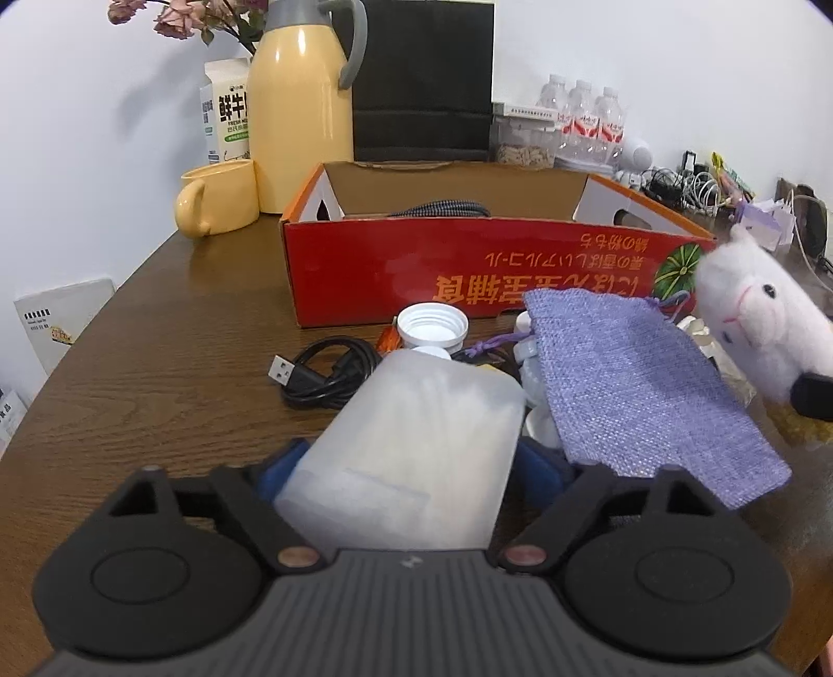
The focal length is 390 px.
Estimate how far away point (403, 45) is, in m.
0.46
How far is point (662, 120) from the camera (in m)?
0.65
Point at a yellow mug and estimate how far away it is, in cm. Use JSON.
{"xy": [218, 196], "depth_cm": 38.5}
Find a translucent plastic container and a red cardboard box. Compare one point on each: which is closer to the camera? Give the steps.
Translucent plastic container: at (409, 468), depth ≈ 11.0 cm
Red cardboard box: at (360, 264), depth ≈ 21.9 cm
Comparison: 11.0 < 21.9
Closer to the camera: translucent plastic container
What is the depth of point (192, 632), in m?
0.04
